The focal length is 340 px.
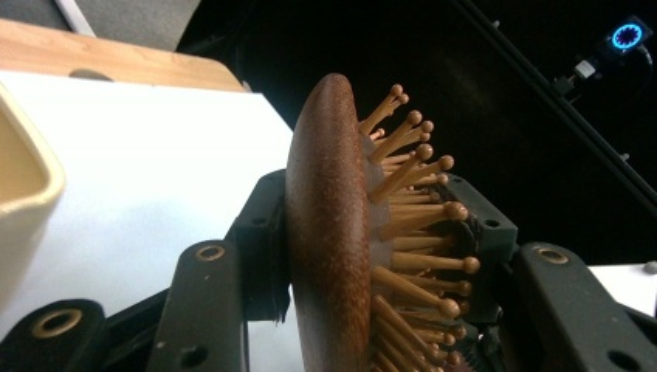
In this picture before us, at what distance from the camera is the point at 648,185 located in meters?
0.874

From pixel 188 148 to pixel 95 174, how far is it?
103 millimetres

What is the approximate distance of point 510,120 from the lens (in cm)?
103.6

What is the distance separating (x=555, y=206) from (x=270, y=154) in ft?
3.140

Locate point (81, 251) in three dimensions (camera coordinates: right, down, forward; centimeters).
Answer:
(-17.0, 4.5, 22.9)

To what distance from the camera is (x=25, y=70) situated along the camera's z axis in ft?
1.019

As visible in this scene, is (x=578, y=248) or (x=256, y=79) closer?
(x=578, y=248)

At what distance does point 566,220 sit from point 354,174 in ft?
3.866

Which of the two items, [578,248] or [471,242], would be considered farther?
[578,248]

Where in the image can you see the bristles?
(411, 192)

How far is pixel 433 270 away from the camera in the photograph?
8.3 centimetres

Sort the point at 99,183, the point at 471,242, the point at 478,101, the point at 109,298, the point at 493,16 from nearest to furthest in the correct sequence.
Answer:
1. the point at 471,242
2. the point at 109,298
3. the point at 99,183
4. the point at 493,16
5. the point at 478,101

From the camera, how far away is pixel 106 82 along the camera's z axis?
0.339 meters

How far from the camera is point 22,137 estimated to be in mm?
140

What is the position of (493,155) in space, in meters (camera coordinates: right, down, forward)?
(0.535, -0.099, 1.087)

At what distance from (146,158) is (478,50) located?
1064 mm

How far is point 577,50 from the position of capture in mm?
897

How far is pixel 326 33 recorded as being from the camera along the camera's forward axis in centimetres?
134.8
